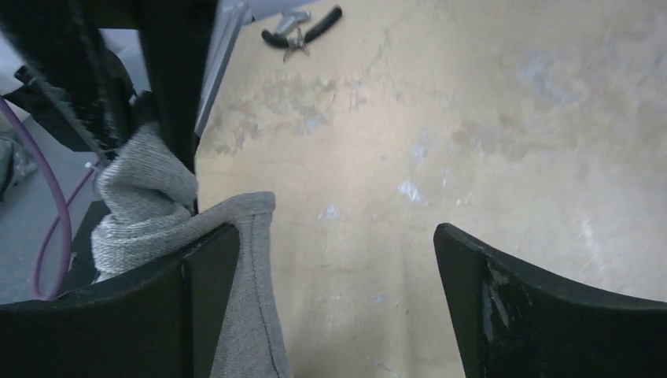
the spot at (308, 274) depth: 269 mm.
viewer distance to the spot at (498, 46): 314 mm.
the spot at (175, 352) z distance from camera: 92 mm.
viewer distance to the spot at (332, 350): 233 mm.
